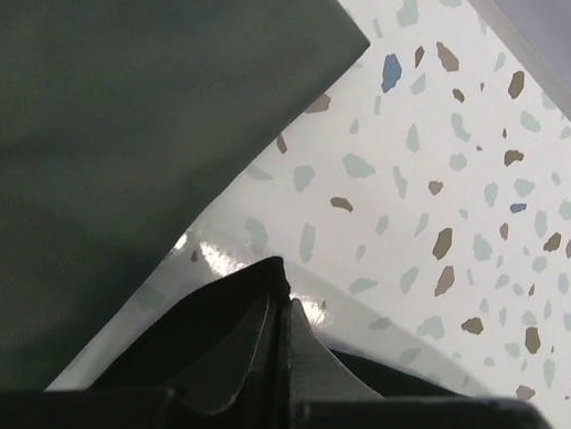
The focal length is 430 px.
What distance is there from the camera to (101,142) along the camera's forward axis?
0.153m

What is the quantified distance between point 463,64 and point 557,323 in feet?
0.647

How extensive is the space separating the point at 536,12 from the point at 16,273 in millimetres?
314

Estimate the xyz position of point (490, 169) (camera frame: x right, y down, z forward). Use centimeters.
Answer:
(13.0, -2.8, 26.8)

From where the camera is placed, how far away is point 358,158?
0.228 m

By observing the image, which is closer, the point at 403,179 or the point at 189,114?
the point at 189,114

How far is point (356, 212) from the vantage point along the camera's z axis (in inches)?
8.97

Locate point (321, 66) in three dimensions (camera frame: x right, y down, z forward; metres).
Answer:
(0.016, -0.064, 0.189)

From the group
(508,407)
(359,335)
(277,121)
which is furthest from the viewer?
(359,335)

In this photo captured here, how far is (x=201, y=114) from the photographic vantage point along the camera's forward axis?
0.540 feet

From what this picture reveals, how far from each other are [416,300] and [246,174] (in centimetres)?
12.5

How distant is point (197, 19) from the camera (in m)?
0.167

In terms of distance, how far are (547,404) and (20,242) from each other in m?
0.345

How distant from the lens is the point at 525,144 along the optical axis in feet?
0.922

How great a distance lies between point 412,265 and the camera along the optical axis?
0.801 ft

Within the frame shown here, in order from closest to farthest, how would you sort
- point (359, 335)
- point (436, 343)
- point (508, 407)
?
1. point (508, 407)
2. point (359, 335)
3. point (436, 343)

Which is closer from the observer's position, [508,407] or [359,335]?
[508,407]

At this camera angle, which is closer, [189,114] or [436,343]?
[189,114]

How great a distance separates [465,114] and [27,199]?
9.14 inches

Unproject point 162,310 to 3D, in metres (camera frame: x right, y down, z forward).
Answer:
(-0.053, 0.042, 0.189)

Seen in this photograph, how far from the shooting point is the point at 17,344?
0.145 m

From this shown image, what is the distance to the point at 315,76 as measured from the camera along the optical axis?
0.617 ft

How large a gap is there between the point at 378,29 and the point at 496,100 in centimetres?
9.6
